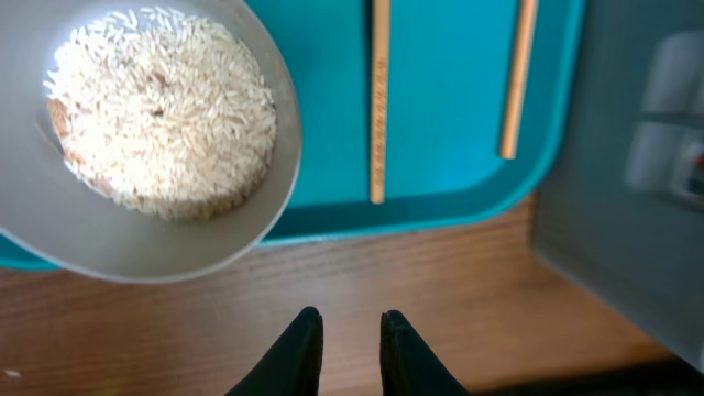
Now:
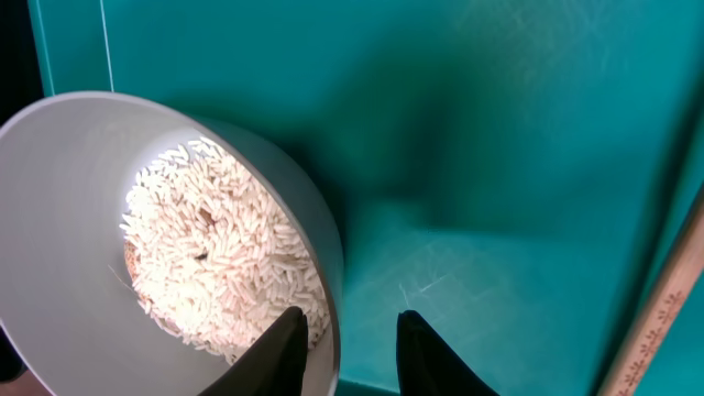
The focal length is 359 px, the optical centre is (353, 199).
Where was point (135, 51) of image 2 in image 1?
out of view
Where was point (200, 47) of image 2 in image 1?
out of view
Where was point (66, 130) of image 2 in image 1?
out of view
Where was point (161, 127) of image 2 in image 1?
out of view
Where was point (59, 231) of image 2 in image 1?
out of view
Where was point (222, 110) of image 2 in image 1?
out of view
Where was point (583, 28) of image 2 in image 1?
out of view
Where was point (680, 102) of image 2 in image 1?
out of view
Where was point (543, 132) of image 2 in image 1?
out of view
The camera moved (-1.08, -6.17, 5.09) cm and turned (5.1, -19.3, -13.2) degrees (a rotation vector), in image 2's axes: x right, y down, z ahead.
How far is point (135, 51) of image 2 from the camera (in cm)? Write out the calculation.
In image 1: out of view, so can't triangulate
Depth by eye ≈ 13.1 cm
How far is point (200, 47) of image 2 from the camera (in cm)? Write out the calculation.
In image 1: out of view, so can't triangulate
Depth by eye ≈ 12.4 cm
